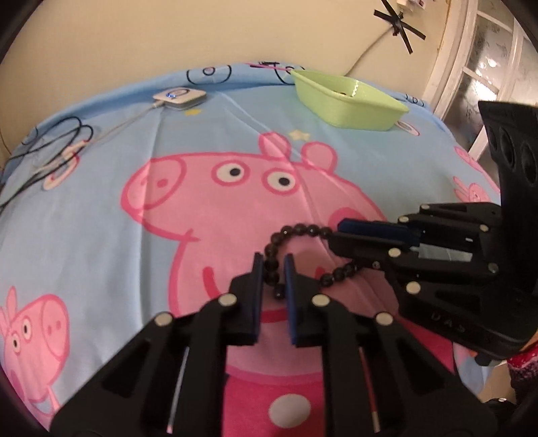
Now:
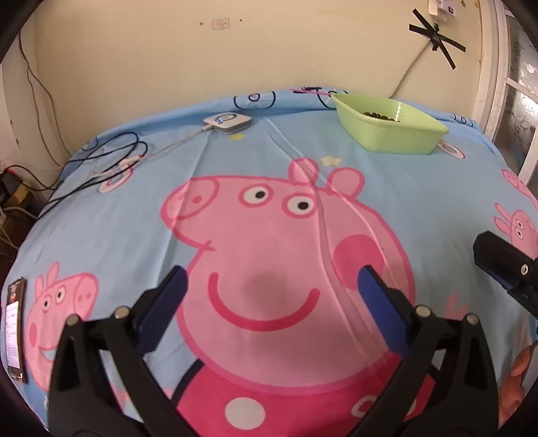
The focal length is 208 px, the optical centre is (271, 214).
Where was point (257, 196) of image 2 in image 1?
[232, 173]
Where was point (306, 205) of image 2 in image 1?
[287, 181]
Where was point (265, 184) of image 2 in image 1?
[238, 160]
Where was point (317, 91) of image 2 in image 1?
[274, 66]
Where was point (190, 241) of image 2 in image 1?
[166, 234]
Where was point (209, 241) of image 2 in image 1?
[190, 230]
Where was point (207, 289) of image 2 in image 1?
[204, 288]
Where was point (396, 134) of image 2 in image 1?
[361, 111]
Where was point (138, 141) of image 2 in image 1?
[81, 126]
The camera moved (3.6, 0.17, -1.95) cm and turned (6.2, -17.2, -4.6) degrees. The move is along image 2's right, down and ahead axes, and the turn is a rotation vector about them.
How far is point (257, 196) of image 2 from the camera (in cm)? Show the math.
In image 1: (232, 173)
Lens distortion: small
With the camera's turn undone = (232, 173) rotated by (-6.2, 17.2, 4.6) degrees = (298, 196)
Parallax in x = 298 - 257 = 41 px
Pixels from centre = 298 - 271 = 27 px
Depth = (focal length * move right - pixels from centre * move ahead) / parallax = (208 * 3.6 - 27 * (-1.95)) / 41 = (748.8 - (-52.65)) / 41 = 801.45 / 41 = 19.5 cm
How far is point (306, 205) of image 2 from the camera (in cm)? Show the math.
In image 1: (287, 181)
Lens distortion: small
With the camera's turn undone = (287, 181) rotated by (-6.2, 17.2, 4.6) degrees = (355, 206)
Parallax in x = 355 - 306 = 49 px
Pixels from centre = 355 - 271 = 84 px
Depth = (focal length * move right - pixels from centre * move ahead) / parallax = (208 * 3.6 - 84 * (-1.95)) / 49 = (748.8 - (-163.8)) / 49 = 912.6 / 49 = 18.6 cm
